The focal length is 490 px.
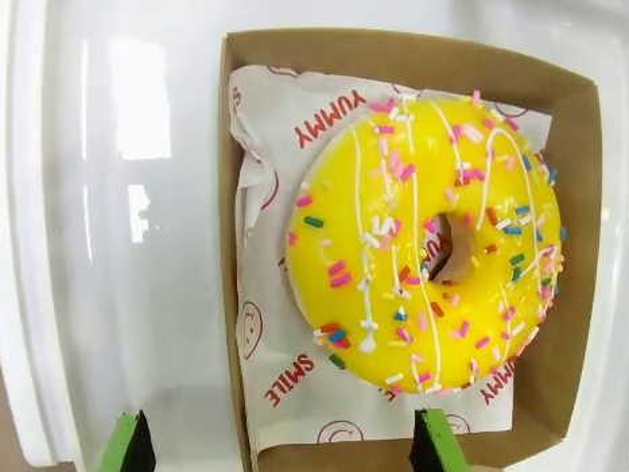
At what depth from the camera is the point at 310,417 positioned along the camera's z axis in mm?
161

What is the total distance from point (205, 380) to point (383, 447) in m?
0.069

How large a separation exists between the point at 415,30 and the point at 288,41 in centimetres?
5.9

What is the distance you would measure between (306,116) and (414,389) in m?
0.087

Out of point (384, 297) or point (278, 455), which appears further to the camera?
point (278, 455)

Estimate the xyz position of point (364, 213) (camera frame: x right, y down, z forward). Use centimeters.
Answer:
(1.3, -0.6, 12.6)

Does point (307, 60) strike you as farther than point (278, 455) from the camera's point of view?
No

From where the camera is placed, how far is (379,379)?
5.38 inches

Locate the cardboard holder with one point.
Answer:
(565, 274)

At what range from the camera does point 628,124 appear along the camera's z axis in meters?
0.199

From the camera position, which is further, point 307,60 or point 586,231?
point 586,231

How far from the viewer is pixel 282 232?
0.467ft

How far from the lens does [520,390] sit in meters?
0.180

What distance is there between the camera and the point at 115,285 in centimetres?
14.2

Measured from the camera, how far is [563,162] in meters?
0.163

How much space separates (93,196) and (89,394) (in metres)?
0.062

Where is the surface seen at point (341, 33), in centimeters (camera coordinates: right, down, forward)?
(0.7, -5.5, 12.4)

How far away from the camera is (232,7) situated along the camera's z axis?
138 millimetres
